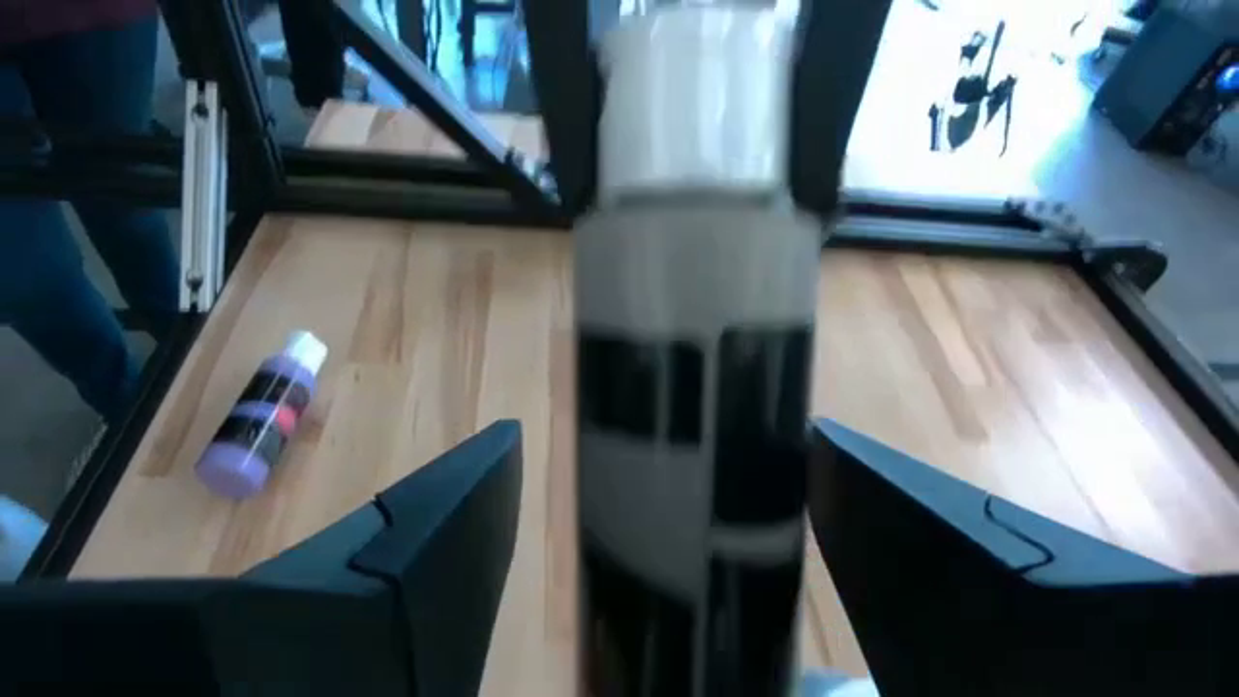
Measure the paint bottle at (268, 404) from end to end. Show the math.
Actual size ≈ 10.3 cm
Opposite edges: (219, 495), (307, 333)
Apparent size = √((307 − 219)² + (495 − 333)²) = 184 px
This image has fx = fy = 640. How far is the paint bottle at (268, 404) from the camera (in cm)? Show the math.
Depth = focal length × actual size / apparent size = 640 × 10.3 / 184 = 35.8 cm
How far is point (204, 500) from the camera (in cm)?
33.7
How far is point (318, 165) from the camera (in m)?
0.53
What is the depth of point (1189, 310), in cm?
202.1
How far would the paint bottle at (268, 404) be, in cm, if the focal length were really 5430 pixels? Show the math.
Depth = focal length × actual size / apparent size = 5430 × 10.3 / 184 = 304.0 cm
